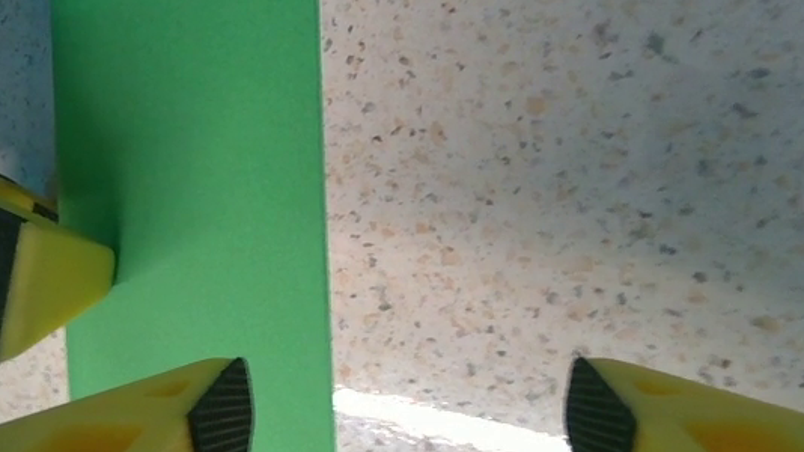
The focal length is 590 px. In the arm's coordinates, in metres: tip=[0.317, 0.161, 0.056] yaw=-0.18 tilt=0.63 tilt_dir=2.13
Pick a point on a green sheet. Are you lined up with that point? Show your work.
Green sheet: pixel (188, 30)
Where the gripper would land if it went straight down: (500, 316)
Offset right in the picture ~ -0.091 m
Offset up in the picture ~ 0.076 m
Picture right, in the arm's axes = (cos(yaw), sin(yaw)) = (cos(-0.18), sin(-0.18)) = (0.984, -0.179)
Picture up, in the arm's axes = (-sin(yaw), cos(yaw)) = (0.179, 0.984)
Move = offset right * picture right + offset up * picture up = -0.091 * (0.984, -0.179) + 0.076 * (0.179, 0.984) = (-0.076, 0.091) m
New position = tip + move = (0.317, 0.161) + (-0.076, 0.091) = (0.241, 0.252) m
Length of the move = sqrt((-0.076)**2 + 0.091**2) = 0.119 m
Lined up (within 0.02 m)? 0.119 >= 0.02, so no
